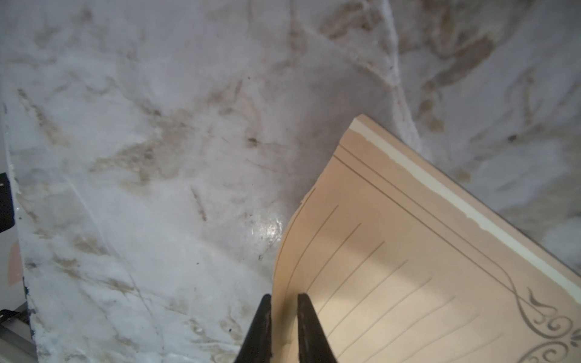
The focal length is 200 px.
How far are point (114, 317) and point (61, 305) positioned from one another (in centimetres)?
5.1

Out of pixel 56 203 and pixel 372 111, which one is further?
pixel 56 203

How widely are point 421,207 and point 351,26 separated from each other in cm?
6.4

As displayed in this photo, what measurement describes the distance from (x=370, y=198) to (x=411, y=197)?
0.046 ft

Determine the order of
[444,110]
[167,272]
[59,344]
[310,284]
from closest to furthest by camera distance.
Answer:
[444,110] → [310,284] → [167,272] → [59,344]

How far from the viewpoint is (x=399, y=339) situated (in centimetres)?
9.4

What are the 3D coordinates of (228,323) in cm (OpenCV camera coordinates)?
(-3.4, 7.4, 12.0)

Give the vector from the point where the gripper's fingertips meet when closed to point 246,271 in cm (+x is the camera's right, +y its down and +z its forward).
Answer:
(-2.1, -1.0, 1.1)

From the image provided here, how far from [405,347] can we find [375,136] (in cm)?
9.3

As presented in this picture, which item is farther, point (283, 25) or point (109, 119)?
point (109, 119)

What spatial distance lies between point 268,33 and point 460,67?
2.52 inches

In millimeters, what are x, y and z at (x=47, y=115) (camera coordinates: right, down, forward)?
(-125, -36, 107)

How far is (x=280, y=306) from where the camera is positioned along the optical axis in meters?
0.087

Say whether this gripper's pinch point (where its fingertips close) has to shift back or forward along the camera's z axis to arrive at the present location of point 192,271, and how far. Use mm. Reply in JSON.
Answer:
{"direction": "forward", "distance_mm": 20}

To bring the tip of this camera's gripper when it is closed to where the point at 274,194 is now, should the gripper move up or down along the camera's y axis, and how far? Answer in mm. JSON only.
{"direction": "up", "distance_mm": 48}

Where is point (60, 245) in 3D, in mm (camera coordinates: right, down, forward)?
(-150, 35, 134)

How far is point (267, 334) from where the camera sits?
0.223 feet

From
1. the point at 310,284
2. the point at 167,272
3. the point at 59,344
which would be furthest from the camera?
the point at 59,344

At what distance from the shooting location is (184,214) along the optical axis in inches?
4.13

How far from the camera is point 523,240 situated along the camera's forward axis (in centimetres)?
7.4

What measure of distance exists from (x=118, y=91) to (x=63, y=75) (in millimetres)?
31

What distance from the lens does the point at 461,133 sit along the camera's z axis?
0.070 m

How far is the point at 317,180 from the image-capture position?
0.083 metres

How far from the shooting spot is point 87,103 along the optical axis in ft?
0.324

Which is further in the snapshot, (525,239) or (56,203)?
(56,203)

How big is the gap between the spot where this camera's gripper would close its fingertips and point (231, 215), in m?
0.047

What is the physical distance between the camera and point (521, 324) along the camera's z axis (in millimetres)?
82
